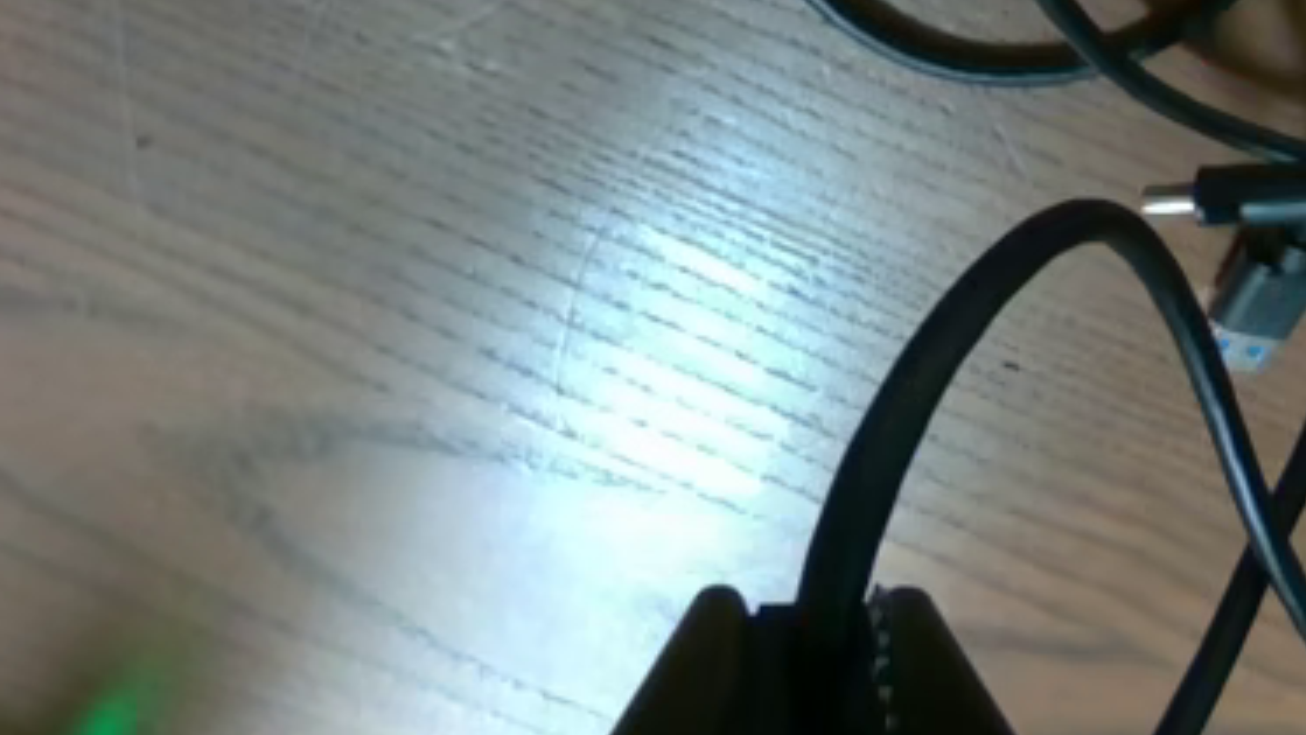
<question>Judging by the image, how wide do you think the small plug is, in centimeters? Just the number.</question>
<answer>1.6</answer>
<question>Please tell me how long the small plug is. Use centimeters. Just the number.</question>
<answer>2.6</answer>
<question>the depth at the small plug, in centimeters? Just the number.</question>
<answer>19.3</answer>
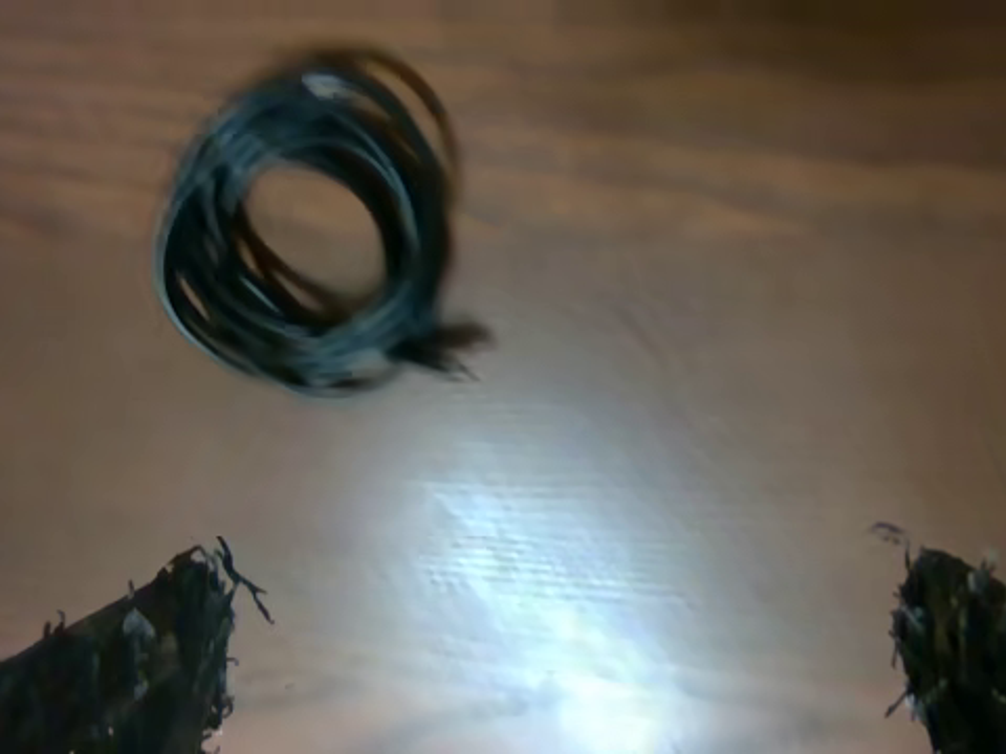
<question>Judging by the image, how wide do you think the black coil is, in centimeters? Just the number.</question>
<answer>11.0</answer>
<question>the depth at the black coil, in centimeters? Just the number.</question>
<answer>23.6</answer>
